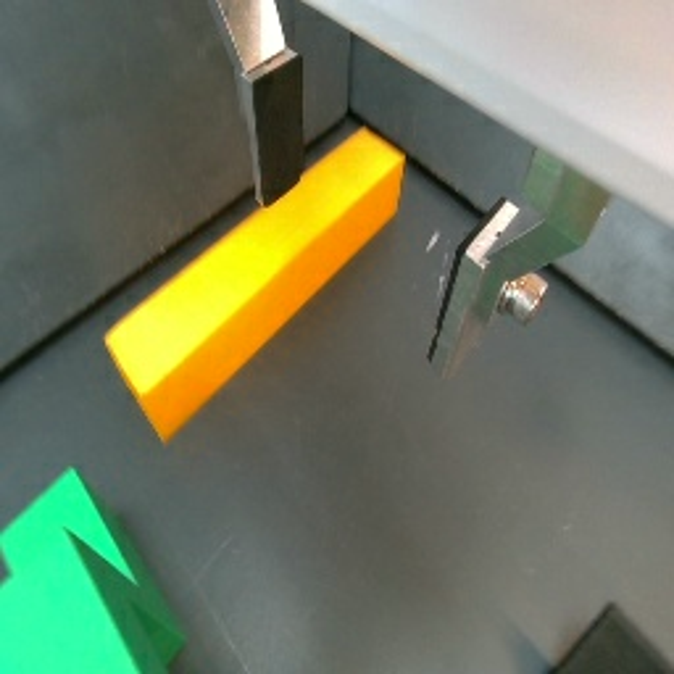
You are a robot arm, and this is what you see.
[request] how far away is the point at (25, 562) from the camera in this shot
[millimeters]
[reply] ~148mm.
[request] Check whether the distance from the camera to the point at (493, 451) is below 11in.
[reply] Yes.
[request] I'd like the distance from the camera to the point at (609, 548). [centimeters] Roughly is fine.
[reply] ~20cm.
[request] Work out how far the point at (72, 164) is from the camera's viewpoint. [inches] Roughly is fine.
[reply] ~9in.
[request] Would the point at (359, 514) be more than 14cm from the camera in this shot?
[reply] Yes.
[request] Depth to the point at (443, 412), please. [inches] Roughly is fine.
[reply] ~9in.
